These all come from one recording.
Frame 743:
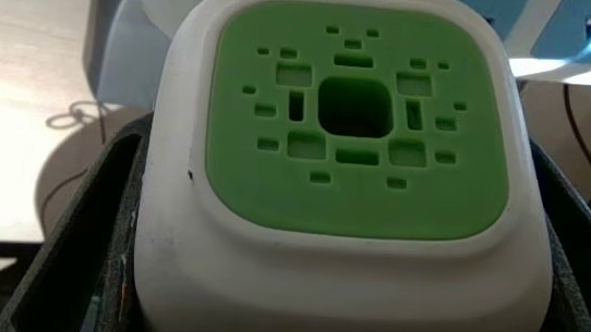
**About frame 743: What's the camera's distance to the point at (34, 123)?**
approximately 1287 millimetres

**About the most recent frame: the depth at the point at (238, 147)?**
approximately 84 millimetres

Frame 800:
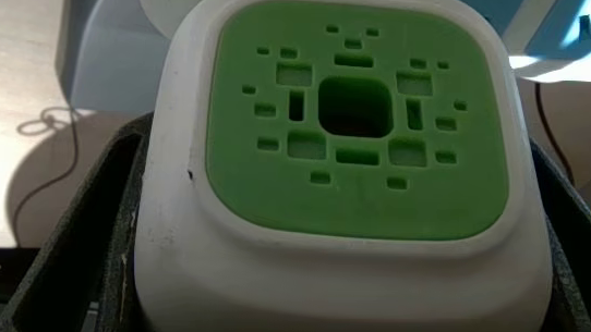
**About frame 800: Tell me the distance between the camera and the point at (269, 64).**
approximately 88 millimetres

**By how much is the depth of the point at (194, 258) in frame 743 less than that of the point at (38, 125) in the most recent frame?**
1177 millimetres

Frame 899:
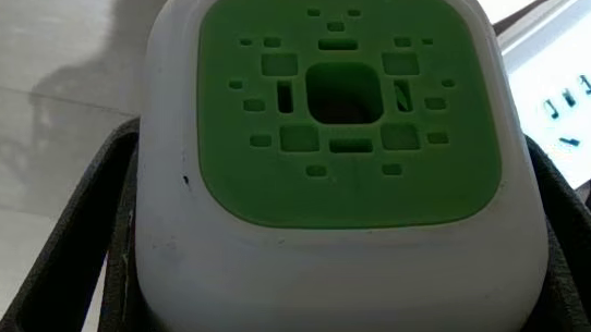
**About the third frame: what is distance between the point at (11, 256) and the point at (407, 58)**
approximately 1057 millimetres

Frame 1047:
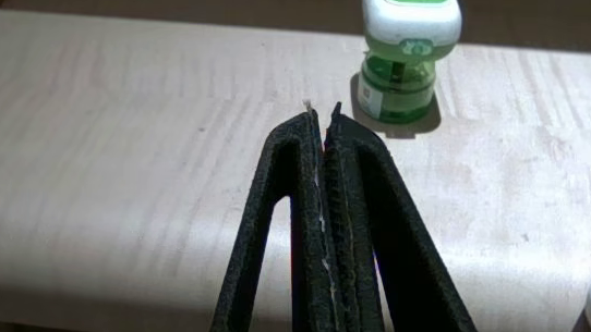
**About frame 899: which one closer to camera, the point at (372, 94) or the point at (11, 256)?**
the point at (372, 94)

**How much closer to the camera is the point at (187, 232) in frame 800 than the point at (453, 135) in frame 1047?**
348 millimetres

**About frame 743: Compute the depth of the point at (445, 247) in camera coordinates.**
approximately 82 millimetres

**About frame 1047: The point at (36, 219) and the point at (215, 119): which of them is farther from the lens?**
the point at (215, 119)

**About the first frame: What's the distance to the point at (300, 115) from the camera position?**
approximately 90 millimetres

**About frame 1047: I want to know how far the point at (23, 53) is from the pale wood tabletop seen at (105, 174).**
approximately 133 millimetres

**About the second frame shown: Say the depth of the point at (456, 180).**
approximately 84 millimetres

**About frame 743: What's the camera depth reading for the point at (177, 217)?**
approximately 82 millimetres

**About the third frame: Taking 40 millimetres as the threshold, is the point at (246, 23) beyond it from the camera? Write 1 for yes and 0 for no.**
1

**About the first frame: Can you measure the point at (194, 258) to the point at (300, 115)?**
approximately 23 millimetres

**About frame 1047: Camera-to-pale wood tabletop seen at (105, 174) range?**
approximately 394 millimetres

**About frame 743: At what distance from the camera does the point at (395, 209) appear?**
approximately 83 millimetres

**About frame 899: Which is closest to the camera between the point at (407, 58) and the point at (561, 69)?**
the point at (407, 58)

